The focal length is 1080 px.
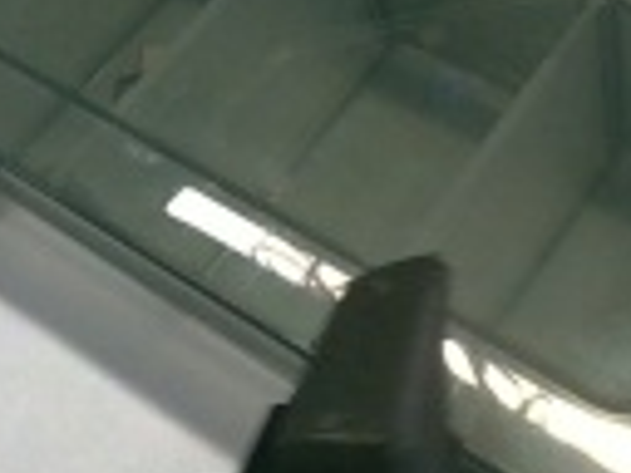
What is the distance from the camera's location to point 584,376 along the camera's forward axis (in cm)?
16.3

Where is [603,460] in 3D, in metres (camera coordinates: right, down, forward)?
(0.031, 0.024, 0.111)

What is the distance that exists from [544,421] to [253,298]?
0.039m

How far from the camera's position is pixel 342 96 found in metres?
0.197

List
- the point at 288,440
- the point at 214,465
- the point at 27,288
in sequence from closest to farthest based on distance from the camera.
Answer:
the point at 288,440
the point at 214,465
the point at 27,288

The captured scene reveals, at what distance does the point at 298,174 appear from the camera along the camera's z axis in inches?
7.69

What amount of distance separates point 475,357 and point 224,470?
69mm

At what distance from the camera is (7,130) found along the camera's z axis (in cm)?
15.7

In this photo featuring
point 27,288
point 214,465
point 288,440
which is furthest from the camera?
point 27,288

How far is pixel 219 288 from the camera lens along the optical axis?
5.34 inches

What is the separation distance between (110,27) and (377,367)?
0.150 metres

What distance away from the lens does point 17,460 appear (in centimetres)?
18.6

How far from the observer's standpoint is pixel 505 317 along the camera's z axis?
17.0cm

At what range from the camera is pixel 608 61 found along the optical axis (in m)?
0.153

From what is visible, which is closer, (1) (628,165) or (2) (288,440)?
(2) (288,440)

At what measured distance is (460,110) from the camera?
19.3cm

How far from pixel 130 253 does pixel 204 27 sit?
0.121 feet

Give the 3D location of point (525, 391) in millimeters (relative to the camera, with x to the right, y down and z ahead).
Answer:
(23, 17, 116)

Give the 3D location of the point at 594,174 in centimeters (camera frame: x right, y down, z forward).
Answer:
(4.6, -1.0, 17.4)

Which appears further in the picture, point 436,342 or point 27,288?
point 27,288

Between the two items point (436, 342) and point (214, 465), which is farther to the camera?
point (214, 465)

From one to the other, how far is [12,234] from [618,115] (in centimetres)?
11.2
